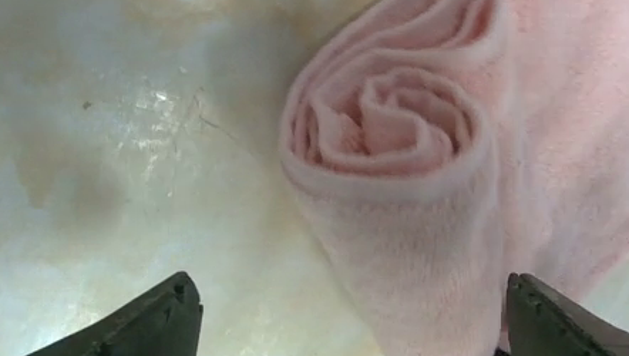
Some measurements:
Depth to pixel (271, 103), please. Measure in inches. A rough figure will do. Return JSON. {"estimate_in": 7}
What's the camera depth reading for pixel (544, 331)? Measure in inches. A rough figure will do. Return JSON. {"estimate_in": 5}
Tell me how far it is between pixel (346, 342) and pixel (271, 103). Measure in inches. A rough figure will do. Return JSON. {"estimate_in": 5}
